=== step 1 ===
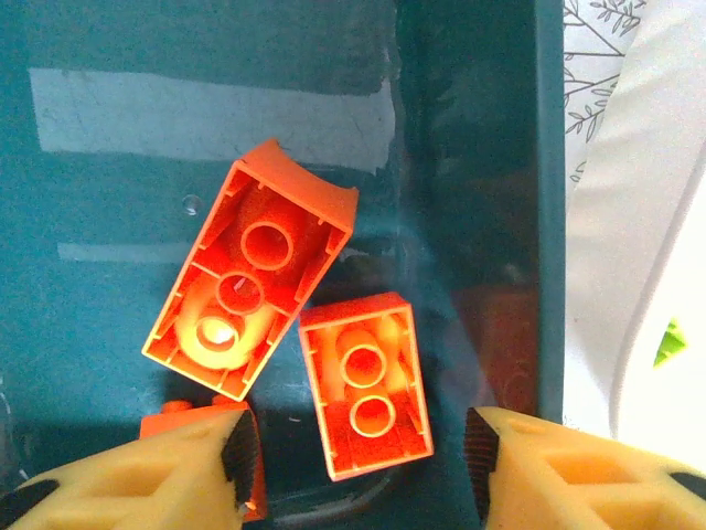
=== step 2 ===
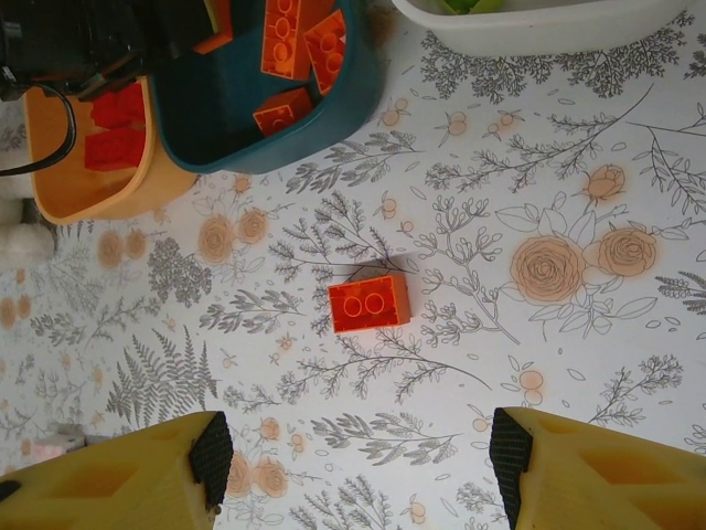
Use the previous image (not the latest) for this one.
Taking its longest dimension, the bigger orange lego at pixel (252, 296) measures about 2.7 inches.
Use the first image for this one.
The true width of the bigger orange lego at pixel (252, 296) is 1.2 inches.
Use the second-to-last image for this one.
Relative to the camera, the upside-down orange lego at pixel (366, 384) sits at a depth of 5.0 inches.
